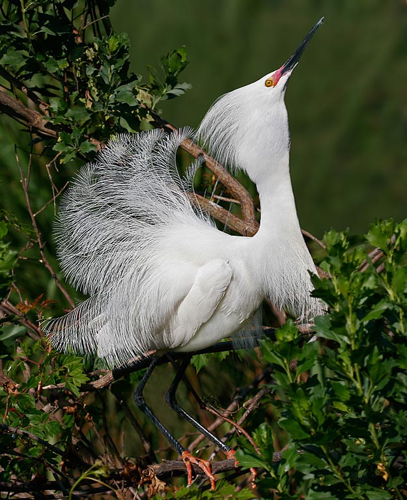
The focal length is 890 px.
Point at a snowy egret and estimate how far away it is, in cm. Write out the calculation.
Position in the image: (180, 243)
Endpoints: (105, 361), (320, 22)
Apparent span = sqrt((320 - 105)^2 + (361 - 22)^2) = 401 px
Real span: about 50.0 cm
Depth = focal length * real span / apparent span = 890 * 50.0 / 401 = 111.0 cm
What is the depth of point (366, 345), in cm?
75.0
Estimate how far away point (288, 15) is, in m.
1.547
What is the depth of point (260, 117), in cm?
109.0
